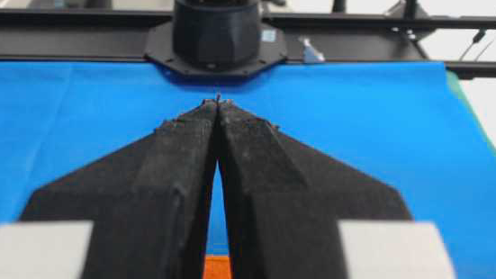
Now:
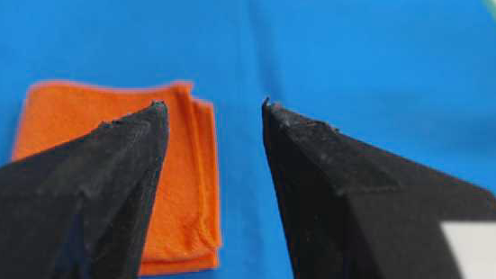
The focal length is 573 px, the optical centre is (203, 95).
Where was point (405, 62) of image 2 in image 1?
[436, 223]
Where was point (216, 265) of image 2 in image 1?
out of view
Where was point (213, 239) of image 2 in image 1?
out of view
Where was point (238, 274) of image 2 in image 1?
out of view
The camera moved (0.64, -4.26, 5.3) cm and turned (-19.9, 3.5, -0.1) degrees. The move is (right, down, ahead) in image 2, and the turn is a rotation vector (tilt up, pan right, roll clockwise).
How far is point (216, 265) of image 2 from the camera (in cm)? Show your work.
Same point in image 1: out of view, so can't triangulate
Depth ≈ 37.7 cm
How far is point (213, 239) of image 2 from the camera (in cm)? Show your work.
Same point in image 1: out of view, so can't triangulate
Depth ≈ 37.8 cm
